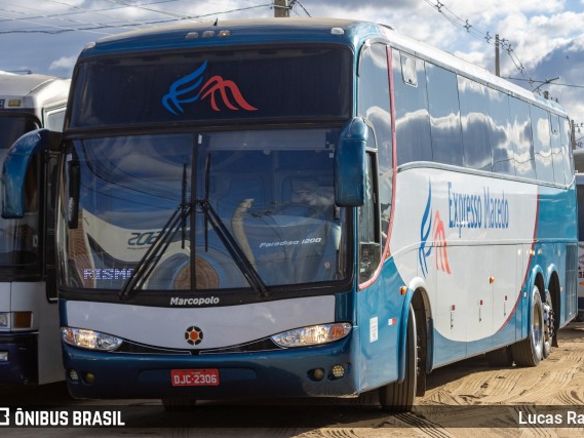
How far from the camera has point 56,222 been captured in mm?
11649

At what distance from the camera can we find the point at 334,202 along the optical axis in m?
11.0

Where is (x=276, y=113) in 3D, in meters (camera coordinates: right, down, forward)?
(-0.13, -0.88, 11.23)

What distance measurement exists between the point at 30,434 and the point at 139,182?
2568 mm

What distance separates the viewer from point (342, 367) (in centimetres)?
1096

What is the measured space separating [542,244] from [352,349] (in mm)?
9136

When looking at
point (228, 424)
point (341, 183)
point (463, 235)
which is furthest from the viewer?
point (463, 235)

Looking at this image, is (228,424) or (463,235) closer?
(228,424)

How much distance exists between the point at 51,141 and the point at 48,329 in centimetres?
220

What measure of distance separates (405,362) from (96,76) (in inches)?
151

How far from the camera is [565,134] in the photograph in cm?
2233

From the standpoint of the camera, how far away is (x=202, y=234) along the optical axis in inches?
435

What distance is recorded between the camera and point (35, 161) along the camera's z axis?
13.1 meters

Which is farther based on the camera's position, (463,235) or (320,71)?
(463,235)

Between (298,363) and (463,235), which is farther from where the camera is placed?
(463,235)

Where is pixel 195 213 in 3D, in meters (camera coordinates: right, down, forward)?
(-0.79, -0.04, 11.07)

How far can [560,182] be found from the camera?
840 inches

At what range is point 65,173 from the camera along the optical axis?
11.7 metres

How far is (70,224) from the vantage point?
1153 cm

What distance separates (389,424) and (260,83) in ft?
10.7

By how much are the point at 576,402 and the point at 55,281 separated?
17.7ft

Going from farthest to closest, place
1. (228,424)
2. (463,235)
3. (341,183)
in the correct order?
(463,235) > (228,424) > (341,183)

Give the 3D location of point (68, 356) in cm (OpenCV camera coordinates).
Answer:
(-191, 118, 1158)
